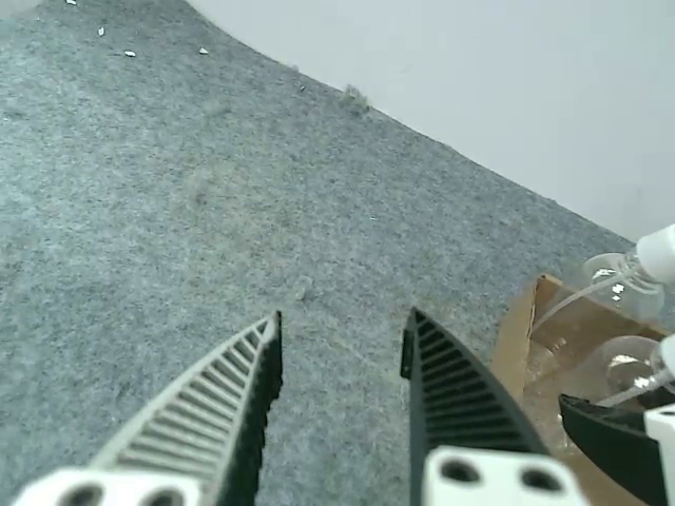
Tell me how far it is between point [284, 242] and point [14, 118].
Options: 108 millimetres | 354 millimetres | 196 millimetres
196 millimetres
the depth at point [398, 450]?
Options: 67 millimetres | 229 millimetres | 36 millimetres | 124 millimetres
229 millimetres
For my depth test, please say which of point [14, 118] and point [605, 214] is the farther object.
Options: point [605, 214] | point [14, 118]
point [605, 214]
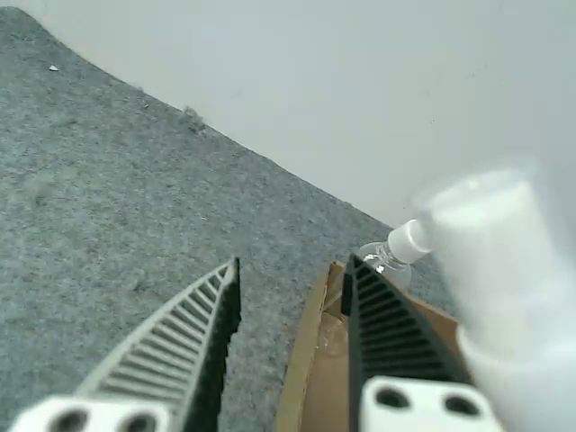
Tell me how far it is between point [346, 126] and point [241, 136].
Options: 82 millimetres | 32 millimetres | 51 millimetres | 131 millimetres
131 millimetres
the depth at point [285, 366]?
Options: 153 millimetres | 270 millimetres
270 millimetres
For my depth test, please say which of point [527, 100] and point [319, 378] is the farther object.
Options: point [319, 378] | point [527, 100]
point [527, 100]
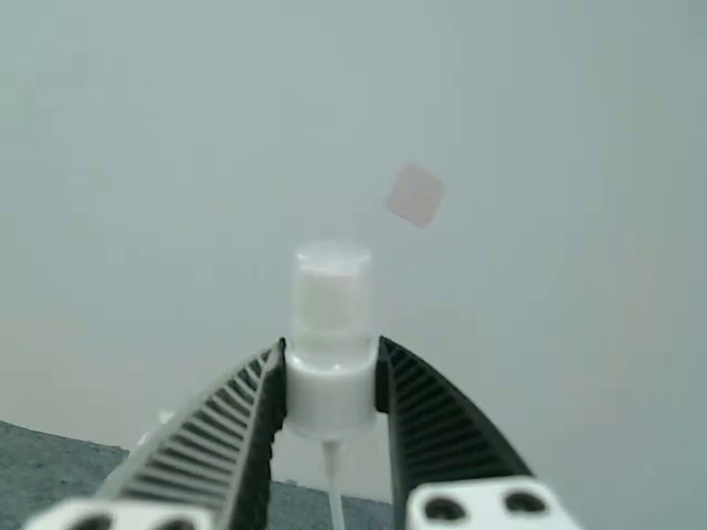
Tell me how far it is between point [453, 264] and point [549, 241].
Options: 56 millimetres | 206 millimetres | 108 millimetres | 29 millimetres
108 millimetres
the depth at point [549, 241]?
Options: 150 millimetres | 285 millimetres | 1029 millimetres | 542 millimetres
542 millimetres
